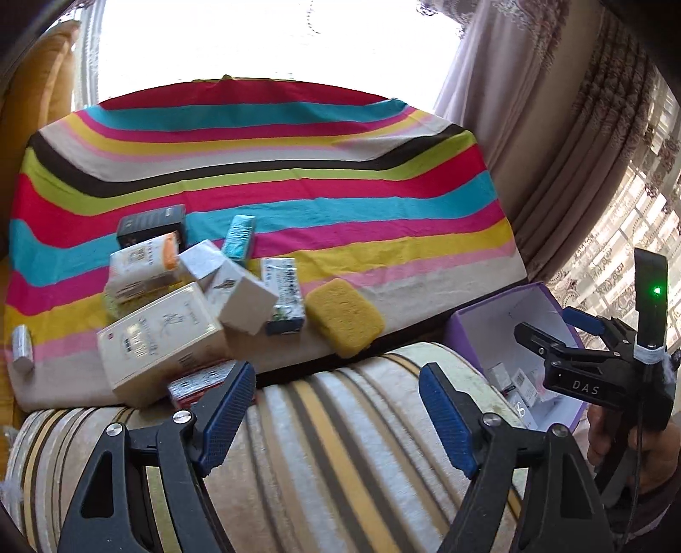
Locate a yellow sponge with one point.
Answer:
(343,317)

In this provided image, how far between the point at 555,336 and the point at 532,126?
65.6 cm

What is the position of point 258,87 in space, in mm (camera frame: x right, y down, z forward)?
(-181, -484, 454)

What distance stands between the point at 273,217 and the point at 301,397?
0.782 ft

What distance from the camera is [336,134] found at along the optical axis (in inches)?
22.38

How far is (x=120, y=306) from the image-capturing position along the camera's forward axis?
0.604ft

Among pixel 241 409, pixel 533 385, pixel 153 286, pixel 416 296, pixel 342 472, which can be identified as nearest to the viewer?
pixel 241 409

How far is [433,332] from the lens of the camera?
29.4 centimetres

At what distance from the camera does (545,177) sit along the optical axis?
0.718 meters

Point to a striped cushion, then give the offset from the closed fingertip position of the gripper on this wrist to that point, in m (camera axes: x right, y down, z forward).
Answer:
(341,447), offset (0.003, 0.054, 0.004)

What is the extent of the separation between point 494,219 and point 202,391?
0.556 meters

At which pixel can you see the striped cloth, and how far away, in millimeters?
[298,179], 410 millimeters

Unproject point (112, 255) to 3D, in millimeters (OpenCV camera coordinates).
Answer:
(-216, -38, 184)

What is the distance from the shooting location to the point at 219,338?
17.0 centimetres

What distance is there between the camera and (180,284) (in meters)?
0.215

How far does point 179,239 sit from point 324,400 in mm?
226

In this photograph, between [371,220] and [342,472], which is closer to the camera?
[342,472]

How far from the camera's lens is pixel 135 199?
0.984 feet

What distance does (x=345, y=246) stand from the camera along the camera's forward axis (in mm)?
323

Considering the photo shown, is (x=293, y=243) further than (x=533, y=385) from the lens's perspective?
No
